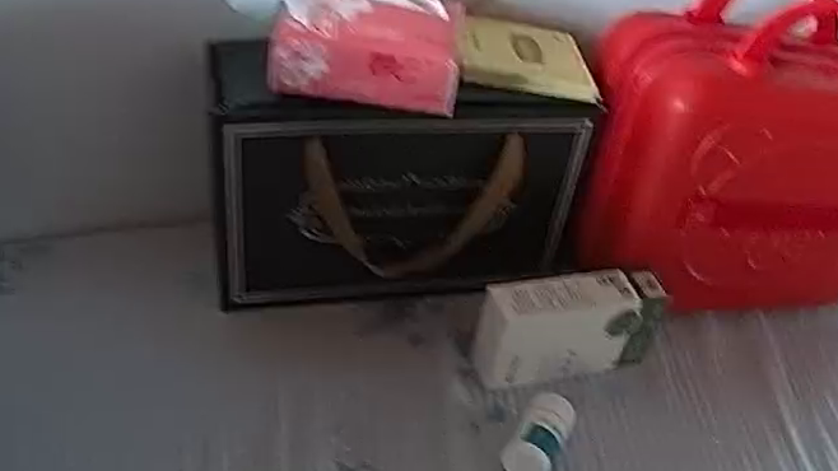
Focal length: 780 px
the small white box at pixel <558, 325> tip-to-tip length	13.3 cm.
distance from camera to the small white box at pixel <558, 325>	54.4 cm.
